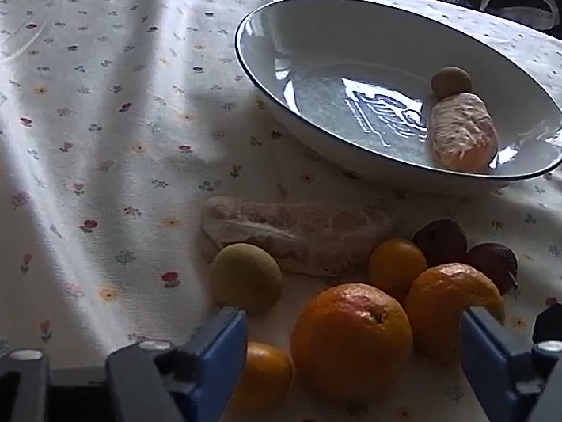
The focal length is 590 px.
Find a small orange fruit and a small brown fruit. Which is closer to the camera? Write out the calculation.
Small orange fruit: pixel (351, 335), depth ≈ 18.7 cm
Small brown fruit: pixel (501, 260), depth ≈ 25.5 cm
Depths: 18.7 < 25.5
Closer: small orange fruit
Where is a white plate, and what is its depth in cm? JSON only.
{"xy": [343, 70], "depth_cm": 38.4}
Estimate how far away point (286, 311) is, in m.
0.225
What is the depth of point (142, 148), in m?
0.272
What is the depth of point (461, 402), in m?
0.212
